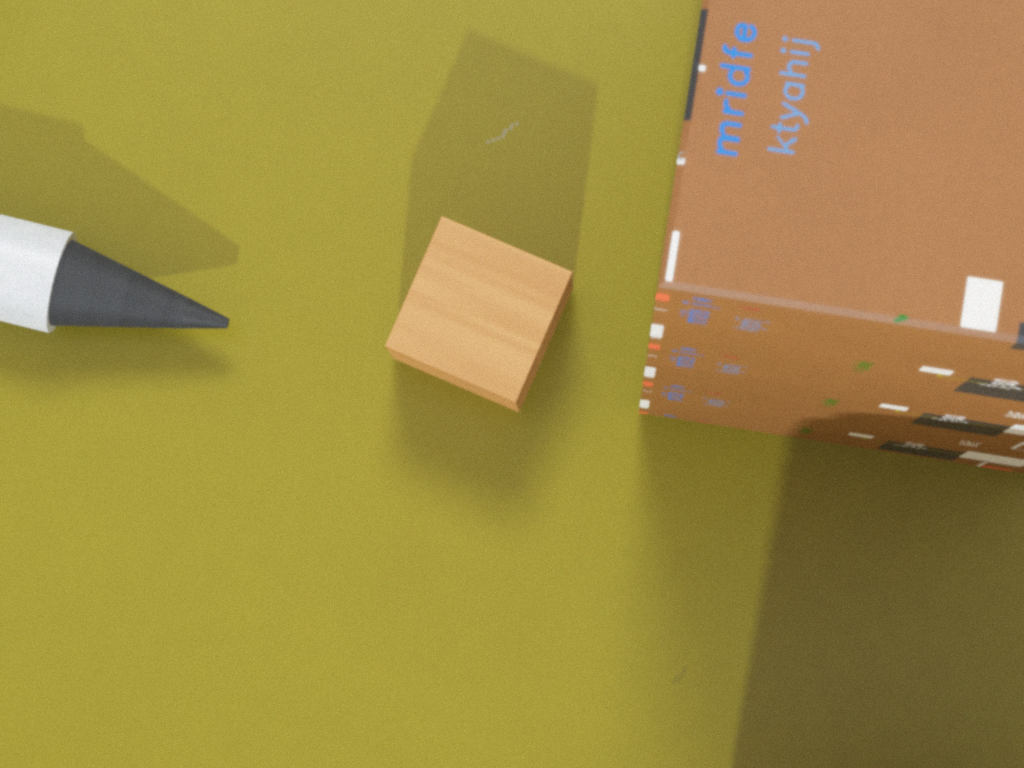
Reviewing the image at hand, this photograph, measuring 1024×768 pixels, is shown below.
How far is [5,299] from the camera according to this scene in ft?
1.870

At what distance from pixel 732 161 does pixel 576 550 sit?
203mm

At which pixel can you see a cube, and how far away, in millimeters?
(480, 314), 560 millimeters

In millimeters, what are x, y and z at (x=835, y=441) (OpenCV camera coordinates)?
(55, 10, 574)

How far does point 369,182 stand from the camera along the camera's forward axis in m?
0.586

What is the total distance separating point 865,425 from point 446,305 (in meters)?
0.075

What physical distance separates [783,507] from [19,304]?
0.134 meters

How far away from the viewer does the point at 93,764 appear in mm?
579

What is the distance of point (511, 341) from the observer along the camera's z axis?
0.559m

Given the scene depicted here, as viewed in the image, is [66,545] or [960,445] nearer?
[960,445]

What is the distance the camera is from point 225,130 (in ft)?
1.927

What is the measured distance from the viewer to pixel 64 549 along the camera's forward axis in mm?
582

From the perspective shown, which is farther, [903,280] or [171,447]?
[171,447]

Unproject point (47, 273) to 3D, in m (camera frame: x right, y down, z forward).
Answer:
(-0.078, -0.018, 0.568)

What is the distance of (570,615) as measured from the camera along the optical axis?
1.900ft

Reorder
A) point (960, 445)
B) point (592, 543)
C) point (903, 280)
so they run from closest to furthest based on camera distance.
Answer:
point (903, 280) → point (960, 445) → point (592, 543)

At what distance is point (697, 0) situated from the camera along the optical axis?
23.11 inches

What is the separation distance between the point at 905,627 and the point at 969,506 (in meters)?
0.023
